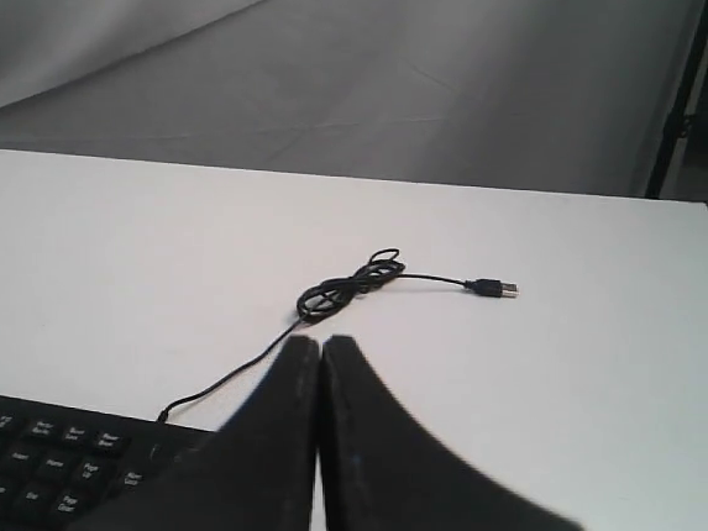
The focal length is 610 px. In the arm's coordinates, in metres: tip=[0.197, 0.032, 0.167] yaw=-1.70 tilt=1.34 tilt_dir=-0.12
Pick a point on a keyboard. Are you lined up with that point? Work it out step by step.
Keyboard: at (30, 474)
Going straight down, the gripper lands: below the picture
Gap right in the picture ≈ -0.124 m
Gap up in the picture ≈ 0.090 m
Picture right, in the arm's axes = (cos(yaw), sin(yaw)) = (cos(-1.70), sin(-1.70)) = (-0.129, -0.992)
Picture up, in the arm's axes = (-sin(yaw), cos(yaw)) = (0.992, -0.129)
Move = gap right × picture right + gap up × picture up = -0.124 × (-0.129, -0.992) + 0.090 × (0.992, -0.129) = (0.105, 0.111) m
New position = tip + move = (0.197, 0.032) + (0.105, 0.111) = (0.302, 0.143) m
Length of the move = √(0.105² + 0.111²) = 0.153 m
Lined up (within 0.02 m)? 0.153 ≥ 0.02, so no
